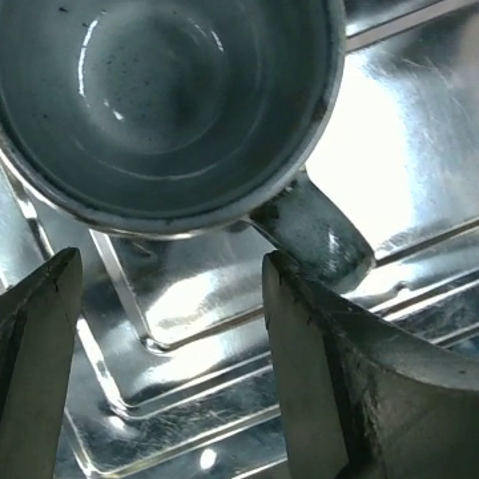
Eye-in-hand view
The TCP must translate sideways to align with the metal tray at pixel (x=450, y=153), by 110 mm right.
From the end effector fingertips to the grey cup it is 74 mm.
